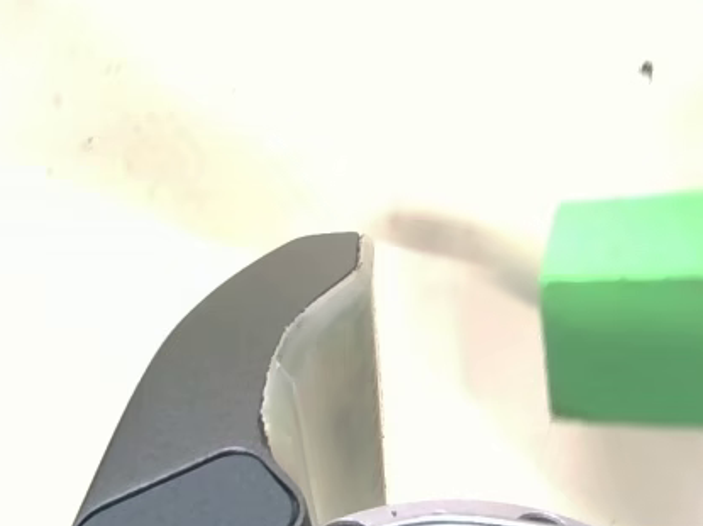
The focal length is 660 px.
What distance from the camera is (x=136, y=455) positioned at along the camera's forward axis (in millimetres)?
76

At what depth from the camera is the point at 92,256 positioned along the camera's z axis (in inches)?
9.51

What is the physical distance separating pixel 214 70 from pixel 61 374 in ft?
0.548

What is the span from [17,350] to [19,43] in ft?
0.465

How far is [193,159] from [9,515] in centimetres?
28.9

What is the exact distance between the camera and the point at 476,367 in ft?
0.678

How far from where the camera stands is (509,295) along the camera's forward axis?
0.622ft

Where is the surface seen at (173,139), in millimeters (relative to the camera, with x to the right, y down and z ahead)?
(-54, -37, 203)

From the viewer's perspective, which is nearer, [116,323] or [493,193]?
[493,193]

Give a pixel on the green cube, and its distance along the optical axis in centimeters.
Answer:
[646, 339], 13.9 centimeters

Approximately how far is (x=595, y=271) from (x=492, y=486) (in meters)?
0.121

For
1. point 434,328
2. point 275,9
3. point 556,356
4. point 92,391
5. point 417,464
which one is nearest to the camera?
point 556,356

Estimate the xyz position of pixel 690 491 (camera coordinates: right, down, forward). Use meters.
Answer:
(0.107, 0.072, 0.202)

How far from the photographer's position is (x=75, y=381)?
0.285m

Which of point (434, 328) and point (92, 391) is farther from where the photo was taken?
point (92, 391)

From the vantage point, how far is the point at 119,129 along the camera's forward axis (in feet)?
0.685

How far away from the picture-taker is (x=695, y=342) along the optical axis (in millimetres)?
136

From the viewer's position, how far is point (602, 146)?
0.160 m
